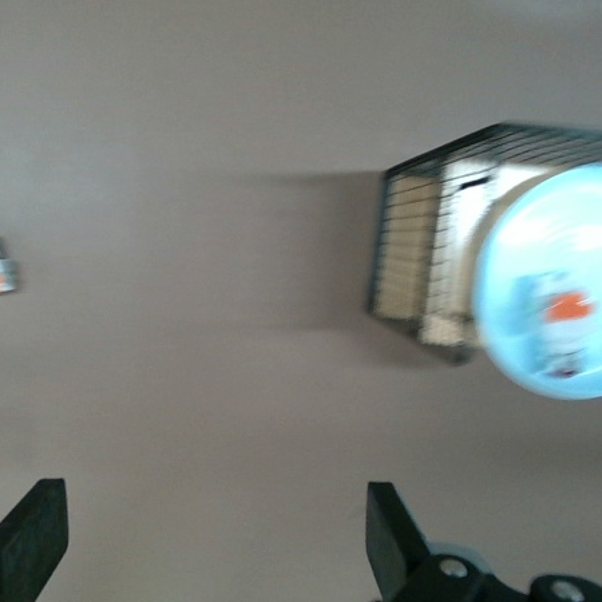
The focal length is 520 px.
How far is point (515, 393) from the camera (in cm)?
60.8
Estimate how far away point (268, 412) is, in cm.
60.9
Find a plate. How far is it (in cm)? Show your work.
Pixel: (573, 282)
Opposite edges: (573, 169), (573, 397)
Size in the image = 397 − 169 = 228 px
Real size ≈ 18.2 cm
Distance = focal length × real size ÷ size in the image = 520 × 18.2 ÷ 228 = 41.5 cm
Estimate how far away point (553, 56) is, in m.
0.548
